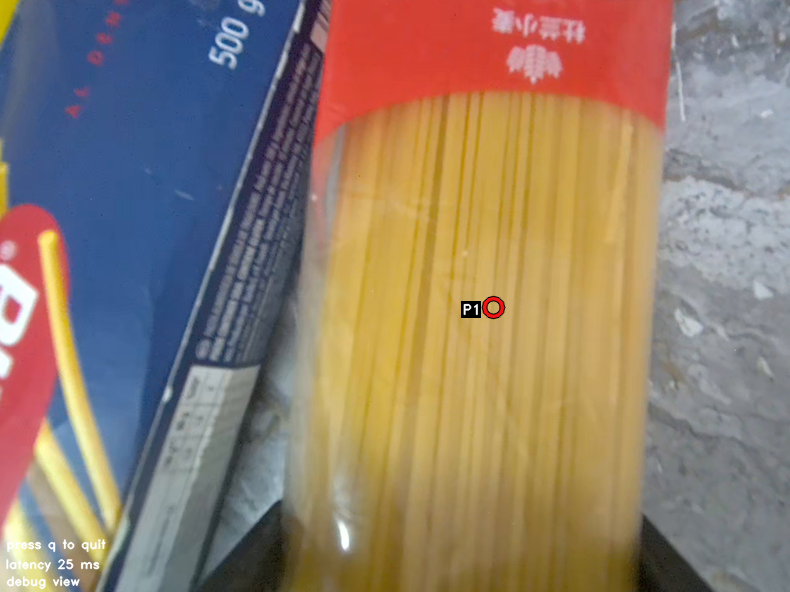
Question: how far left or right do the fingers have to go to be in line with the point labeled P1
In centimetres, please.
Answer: Right 1 cm.

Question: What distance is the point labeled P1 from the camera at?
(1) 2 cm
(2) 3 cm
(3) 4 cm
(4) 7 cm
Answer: 4

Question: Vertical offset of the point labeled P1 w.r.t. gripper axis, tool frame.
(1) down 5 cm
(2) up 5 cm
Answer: 2

